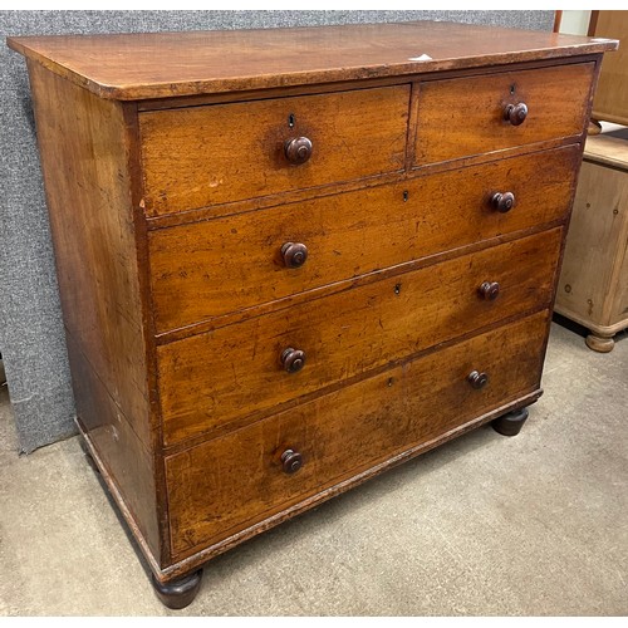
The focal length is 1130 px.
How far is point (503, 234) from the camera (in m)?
2.544
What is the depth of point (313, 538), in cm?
257.6
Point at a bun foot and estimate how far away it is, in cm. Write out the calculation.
Location: (178, 590)
Endpoints: (158, 597), (200, 583)
Size in pixels = √((200 − 158)² + (597 − 583)²) = 44 px
Physical size ≈ 9.2 cm
Distance from the camera = focal length × physical size / size in pixels = 1130 × 9.2 / 44 = 236.3 cm
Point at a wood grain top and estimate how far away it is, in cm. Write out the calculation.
Location: (283, 57)
Endpoints: (11, 47), (614, 42)
Size in pixels = √((614 − 11)² + (47 − 42)²) = 603 px
Physical size ≈ 117.3 cm
Distance from the camera = focal length × physical size / size in pixels = 1130 × 117.3 / 603 = 219.8 cm
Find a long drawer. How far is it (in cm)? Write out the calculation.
Location: (348, 236)
Endpoints: (152, 285), (574, 176)
Size in pixels = √((574 − 152)² + (285 − 176)²) = 436 px
Physical size ≈ 86.8 cm
Distance from the camera = focal length × physical size / size in pixels = 1130 × 86.8 / 436 = 225.0 cm
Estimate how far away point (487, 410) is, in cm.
282.1
